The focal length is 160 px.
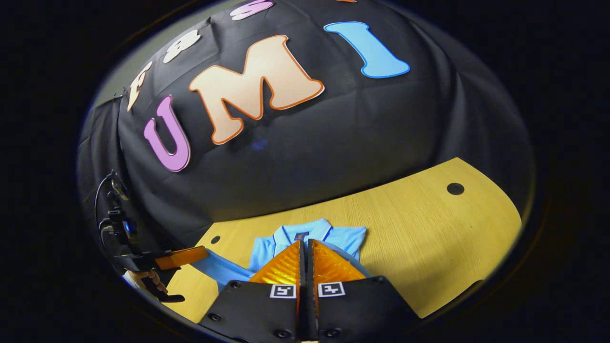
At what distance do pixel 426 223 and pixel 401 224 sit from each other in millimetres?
61

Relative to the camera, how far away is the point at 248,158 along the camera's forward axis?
0.421m

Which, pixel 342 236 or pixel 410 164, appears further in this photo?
pixel 410 164

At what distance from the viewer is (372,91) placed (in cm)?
31.1

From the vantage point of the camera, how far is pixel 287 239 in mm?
363

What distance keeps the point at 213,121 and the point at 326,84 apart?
34.0 cm

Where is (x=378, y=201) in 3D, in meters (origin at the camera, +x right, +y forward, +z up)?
(0.200, 0.378, -0.080)

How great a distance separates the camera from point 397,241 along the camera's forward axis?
240mm

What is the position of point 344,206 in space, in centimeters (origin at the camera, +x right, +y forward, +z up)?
(11.3, 42.4, -10.1)

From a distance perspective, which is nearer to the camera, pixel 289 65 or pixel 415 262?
pixel 415 262

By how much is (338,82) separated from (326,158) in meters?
0.237

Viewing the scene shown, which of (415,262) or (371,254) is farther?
(371,254)

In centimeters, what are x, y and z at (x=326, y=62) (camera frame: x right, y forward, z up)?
(5.4, 29.2, 33.6)

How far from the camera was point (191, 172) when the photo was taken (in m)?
0.444

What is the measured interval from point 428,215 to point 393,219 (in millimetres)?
89

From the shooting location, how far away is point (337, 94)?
0.327 meters

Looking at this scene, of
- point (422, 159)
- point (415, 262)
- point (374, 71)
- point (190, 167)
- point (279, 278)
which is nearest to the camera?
point (279, 278)

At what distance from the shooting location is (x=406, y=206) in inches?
12.31

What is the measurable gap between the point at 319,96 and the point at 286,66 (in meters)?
0.139

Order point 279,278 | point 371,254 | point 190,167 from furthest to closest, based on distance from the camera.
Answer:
point 190,167 → point 371,254 → point 279,278

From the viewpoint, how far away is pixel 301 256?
0.351ft

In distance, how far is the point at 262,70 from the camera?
31.1 centimetres

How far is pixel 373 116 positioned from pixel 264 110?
0.287 metres
